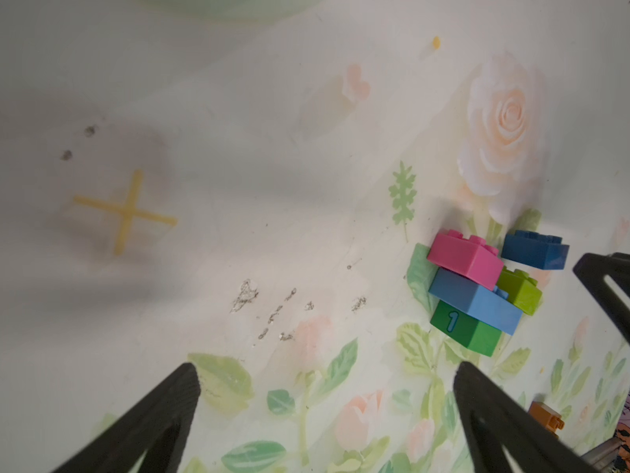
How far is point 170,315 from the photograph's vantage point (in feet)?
0.40

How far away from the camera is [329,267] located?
0.493 ft

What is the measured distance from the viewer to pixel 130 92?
0.10m

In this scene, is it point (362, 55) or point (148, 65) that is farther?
point (362, 55)

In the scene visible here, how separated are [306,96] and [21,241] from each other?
12.1 cm

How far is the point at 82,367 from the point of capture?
115 millimetres

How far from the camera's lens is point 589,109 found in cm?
22.7

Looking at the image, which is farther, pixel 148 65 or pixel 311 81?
pixel 311 81

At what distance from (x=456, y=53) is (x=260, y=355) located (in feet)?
0.66

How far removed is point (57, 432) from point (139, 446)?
8.5 cm

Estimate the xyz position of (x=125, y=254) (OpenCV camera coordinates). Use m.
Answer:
(-0.076, 0.007, 0.112)

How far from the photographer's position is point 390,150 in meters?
0.15

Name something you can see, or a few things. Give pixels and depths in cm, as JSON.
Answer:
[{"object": "pink brick", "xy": [464, 258], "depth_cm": 15.7}]

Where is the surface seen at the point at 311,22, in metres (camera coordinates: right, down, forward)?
(-0.001, -0.092, 0.120)

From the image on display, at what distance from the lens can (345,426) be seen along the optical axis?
7.17 inches

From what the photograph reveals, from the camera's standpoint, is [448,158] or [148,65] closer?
[148,65]

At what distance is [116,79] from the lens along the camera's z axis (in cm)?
9.9

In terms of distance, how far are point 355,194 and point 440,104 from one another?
0.08 m
